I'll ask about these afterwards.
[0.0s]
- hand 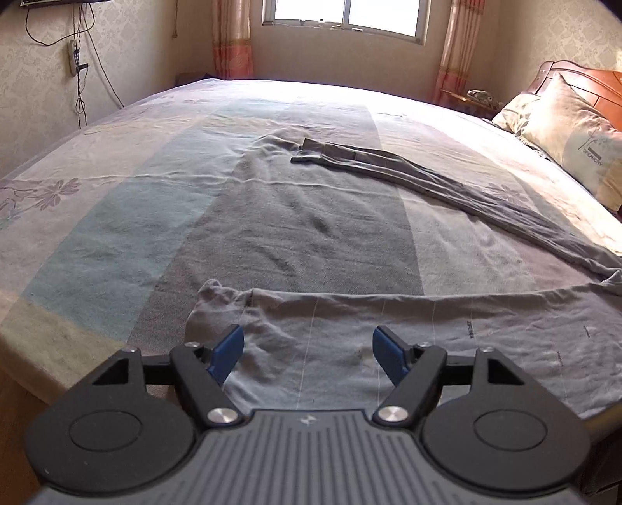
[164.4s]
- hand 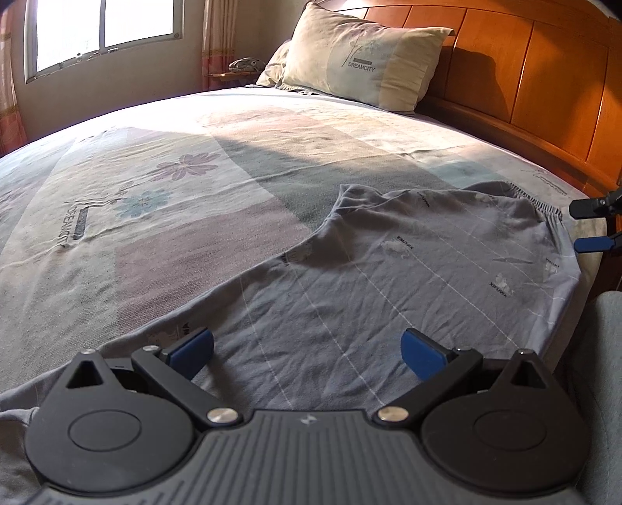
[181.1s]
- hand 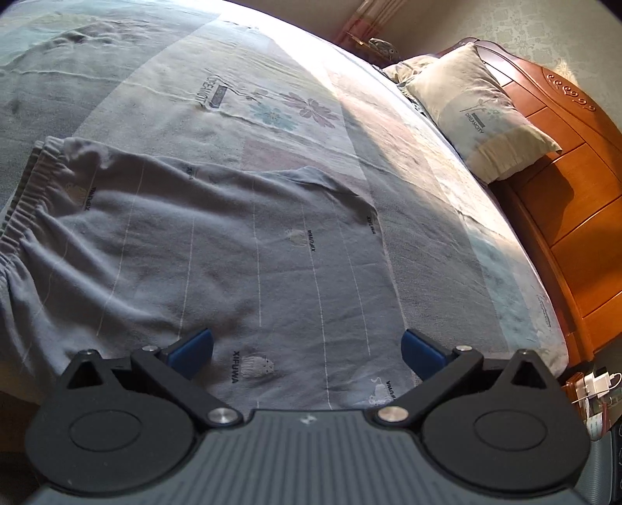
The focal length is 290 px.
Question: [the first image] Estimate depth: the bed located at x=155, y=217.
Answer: The depth is 30.4 cm.

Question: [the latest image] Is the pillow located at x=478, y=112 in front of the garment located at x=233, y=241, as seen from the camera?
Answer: no

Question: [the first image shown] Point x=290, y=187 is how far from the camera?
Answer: Around 37.0 cm.

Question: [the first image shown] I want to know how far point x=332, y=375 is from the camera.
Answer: I'd estimate 18.7 cm.

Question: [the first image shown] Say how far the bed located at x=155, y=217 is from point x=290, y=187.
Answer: Just about 17.6 cm.

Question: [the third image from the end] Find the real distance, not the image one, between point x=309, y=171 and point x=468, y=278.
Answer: About 26.4 cm.

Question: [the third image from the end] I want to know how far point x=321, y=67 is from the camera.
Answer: Estimated at 207.0 cm.

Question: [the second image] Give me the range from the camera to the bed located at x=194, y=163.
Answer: 37.9 cm.

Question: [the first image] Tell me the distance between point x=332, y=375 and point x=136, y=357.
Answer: ~13.7 cm

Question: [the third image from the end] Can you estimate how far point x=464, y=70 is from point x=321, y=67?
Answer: Roughly 125.2 cm in a straight line.

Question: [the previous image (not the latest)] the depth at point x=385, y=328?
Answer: It's roughly 16.9 cm from the lens.

